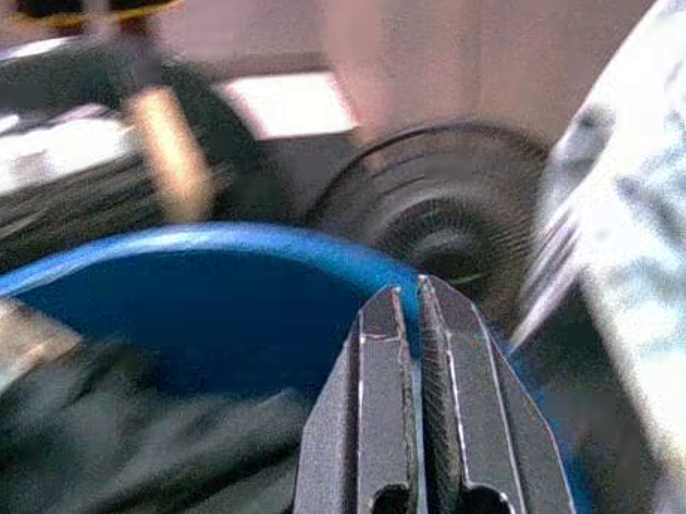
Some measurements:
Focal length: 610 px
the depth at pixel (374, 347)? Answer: Close to 9.0 cm.
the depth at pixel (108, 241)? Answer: Close to 35.3 cm.
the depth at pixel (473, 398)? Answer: Close to 8.0 cm.
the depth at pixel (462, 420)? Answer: Close to 7.6 cm.
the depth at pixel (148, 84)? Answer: Close to 39.2 cm.
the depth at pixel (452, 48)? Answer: Close to 85.7 cm.
